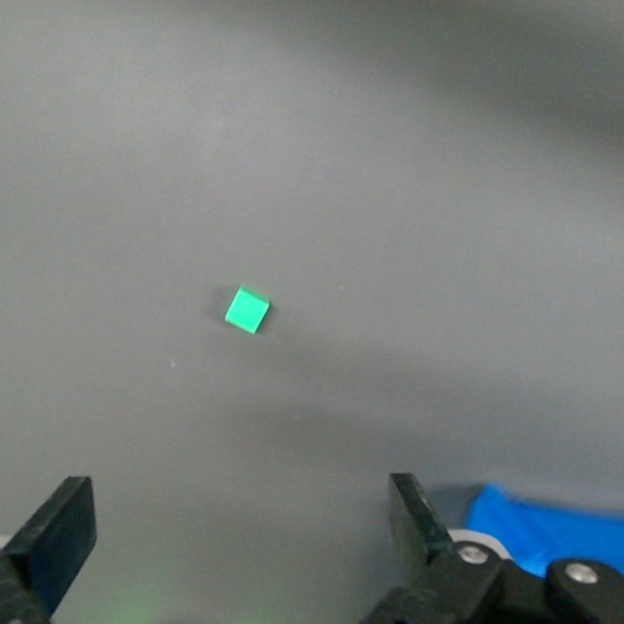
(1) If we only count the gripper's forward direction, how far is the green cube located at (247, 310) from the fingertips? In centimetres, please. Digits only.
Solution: 41
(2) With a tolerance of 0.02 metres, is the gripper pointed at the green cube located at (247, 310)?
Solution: no
